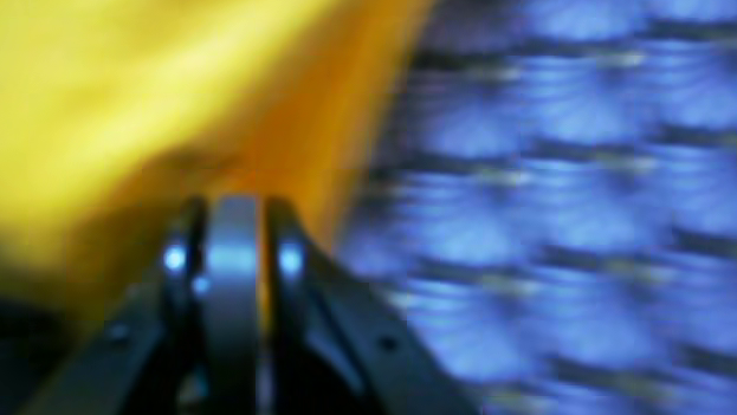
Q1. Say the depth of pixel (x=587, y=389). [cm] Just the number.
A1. 15.0

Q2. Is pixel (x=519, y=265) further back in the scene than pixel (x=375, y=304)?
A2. yes

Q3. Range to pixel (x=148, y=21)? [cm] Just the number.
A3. 10.6

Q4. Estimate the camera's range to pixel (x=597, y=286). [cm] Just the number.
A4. 15.7

